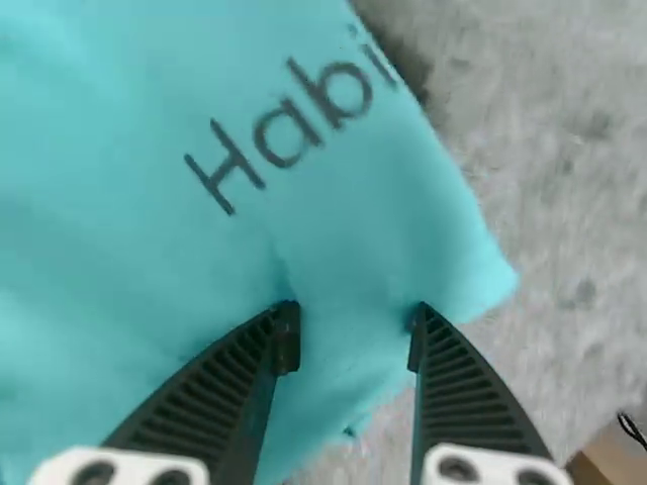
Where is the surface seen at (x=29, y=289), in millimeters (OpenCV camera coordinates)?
(-84, 13, 127)

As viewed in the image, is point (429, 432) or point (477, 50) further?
point (477, 50)

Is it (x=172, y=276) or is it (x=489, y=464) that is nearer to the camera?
(x=489, y=464)

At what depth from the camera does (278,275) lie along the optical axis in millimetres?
139

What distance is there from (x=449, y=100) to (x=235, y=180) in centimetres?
9.7

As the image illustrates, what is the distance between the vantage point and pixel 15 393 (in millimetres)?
129

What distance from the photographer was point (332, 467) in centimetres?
20.9

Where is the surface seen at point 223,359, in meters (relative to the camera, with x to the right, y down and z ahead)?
(-0.025, 0.027, 0.105)

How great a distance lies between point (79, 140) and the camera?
12.4 centimetres

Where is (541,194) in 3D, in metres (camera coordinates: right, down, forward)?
(0.087, -0.020, 0.190)

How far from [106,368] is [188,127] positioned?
0.244ft

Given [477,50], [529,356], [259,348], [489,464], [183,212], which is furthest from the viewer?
[529,356]

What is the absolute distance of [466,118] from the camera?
0.185m

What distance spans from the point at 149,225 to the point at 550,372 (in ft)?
0.581

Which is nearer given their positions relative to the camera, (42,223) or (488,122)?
(42,223)

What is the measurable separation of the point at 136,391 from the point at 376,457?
11.9 centimetres

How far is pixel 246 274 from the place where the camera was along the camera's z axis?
13.8 centimetres

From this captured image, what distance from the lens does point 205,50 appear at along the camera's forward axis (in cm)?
13.0

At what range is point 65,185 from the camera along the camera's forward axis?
12.5 centimetres

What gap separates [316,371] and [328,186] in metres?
0.064

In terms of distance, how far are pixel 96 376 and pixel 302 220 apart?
76 mm

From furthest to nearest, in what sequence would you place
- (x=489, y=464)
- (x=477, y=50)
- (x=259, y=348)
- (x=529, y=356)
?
1. (x=529, y=356)
2. (x=477, y=50)
3. (x=259, y=348)
4. (x=489, y=464)

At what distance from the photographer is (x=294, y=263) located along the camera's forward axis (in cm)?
13.9
